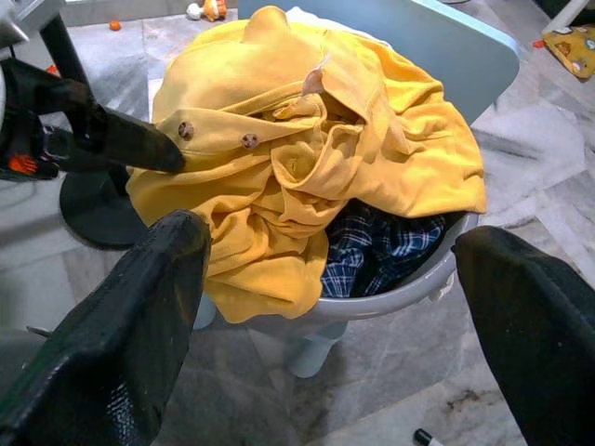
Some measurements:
Which is the more distant of the blue checked garment at (382, 251) and the spot at (109, 29)? spot at (109, 29)
Which is further off, the spot at (529, 216) or the spot at (478, 156)? spot at (529, 216)
If you measured straight from the spot at (478, 156) to the spot at (529, 216) with a ruler, what would you get in centimeters? A rough figure will do. Number only. 95
